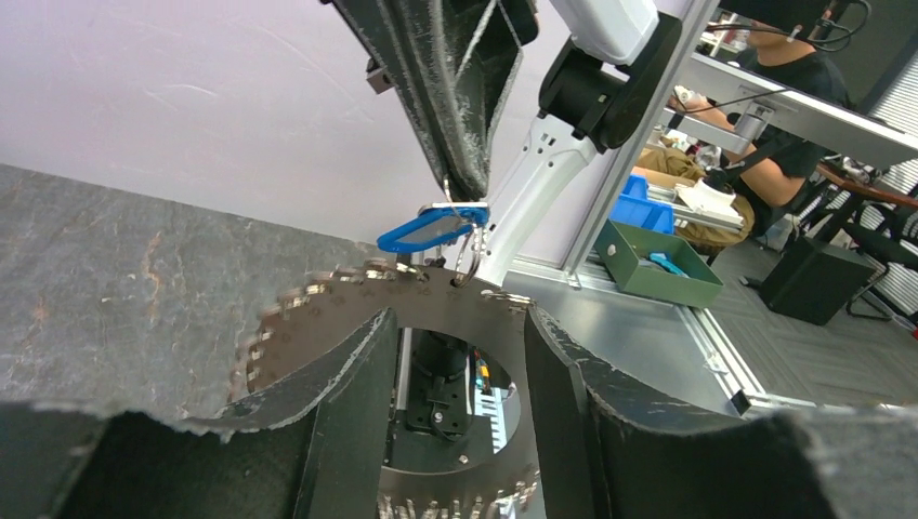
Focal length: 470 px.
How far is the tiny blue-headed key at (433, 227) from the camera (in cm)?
16.0
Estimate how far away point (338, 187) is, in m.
0.778
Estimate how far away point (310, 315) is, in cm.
16.8
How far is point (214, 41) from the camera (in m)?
0.650
